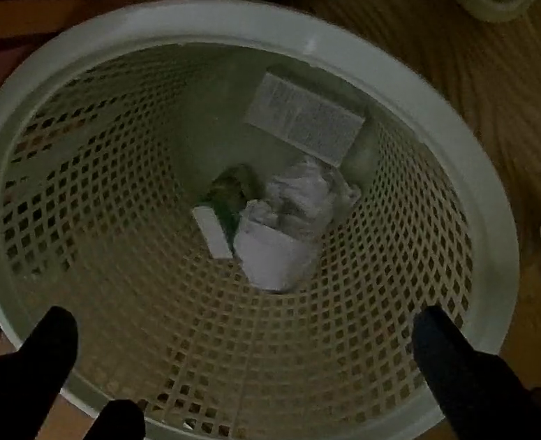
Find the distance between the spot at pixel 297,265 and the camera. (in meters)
0.310 m
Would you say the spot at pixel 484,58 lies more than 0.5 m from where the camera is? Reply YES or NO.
NO
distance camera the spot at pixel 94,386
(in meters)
0.231 m
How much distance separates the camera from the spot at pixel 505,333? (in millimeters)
152 mm
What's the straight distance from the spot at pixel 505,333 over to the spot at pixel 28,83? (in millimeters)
203 mm
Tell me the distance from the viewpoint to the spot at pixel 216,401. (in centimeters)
26.0 cm
